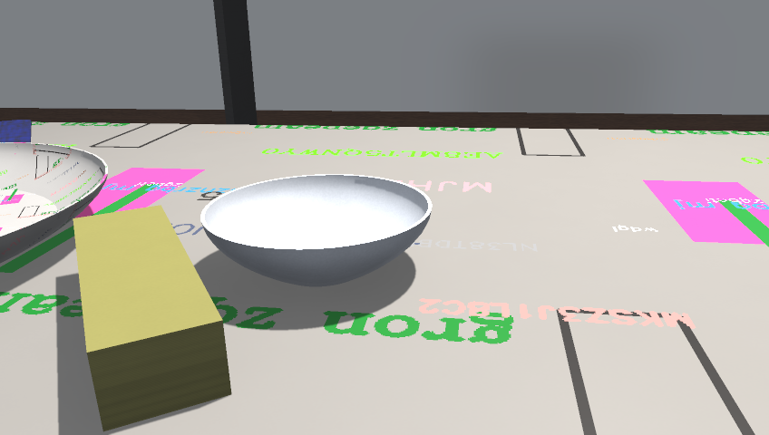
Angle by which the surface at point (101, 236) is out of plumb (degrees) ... 90
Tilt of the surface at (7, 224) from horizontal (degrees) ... 0
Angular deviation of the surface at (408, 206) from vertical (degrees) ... 32
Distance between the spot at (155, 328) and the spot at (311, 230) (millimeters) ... 119
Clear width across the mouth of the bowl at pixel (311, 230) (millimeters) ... 87
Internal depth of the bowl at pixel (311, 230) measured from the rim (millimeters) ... 24
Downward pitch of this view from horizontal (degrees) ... 20
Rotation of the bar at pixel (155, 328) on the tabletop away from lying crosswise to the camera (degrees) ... 63
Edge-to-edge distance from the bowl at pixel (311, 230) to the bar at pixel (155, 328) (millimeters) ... 9
